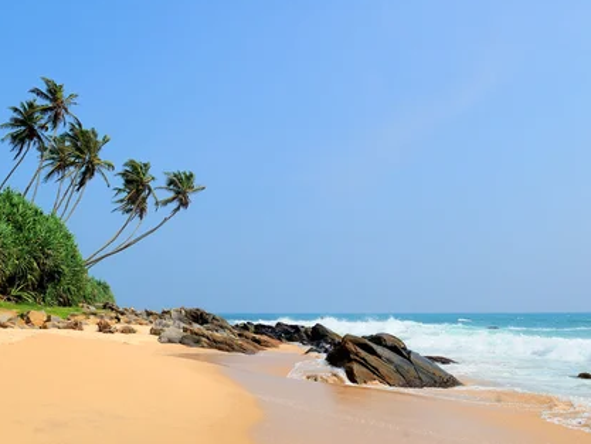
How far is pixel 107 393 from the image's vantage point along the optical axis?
7.28 meters

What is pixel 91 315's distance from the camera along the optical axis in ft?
82.3

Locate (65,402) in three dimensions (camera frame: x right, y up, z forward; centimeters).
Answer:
(-286, -224, 653)

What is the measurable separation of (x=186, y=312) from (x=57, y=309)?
10.4m

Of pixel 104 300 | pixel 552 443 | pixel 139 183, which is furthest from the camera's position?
pixel 139 183

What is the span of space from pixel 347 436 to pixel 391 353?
8965 mm

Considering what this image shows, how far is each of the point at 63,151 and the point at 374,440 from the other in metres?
47.7

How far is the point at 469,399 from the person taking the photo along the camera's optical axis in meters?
11.7

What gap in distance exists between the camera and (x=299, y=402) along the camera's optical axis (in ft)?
30.6

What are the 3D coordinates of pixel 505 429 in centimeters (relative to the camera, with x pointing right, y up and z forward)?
(324, -320, 830)

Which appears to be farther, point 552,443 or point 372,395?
point 372,395

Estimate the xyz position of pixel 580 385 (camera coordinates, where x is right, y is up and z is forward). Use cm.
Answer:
(764, -438, 1448)

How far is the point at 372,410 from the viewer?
357 inches

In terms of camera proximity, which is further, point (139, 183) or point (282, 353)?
point (139, 183)

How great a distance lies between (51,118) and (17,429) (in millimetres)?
45831

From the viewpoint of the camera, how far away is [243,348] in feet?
70.3

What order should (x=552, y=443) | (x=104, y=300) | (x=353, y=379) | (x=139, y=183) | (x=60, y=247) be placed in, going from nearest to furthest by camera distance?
(x=552, y=443) < (x=353, y=379) < (x=60, y=247) < (x=104, y=300) < (x=139, y=183)

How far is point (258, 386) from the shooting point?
10.9m

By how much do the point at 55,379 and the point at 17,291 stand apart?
2010 cm

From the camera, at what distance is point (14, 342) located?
10598 millimetres

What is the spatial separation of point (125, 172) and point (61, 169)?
5854mm

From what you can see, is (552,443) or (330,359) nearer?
(552,443)

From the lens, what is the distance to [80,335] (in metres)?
16.1
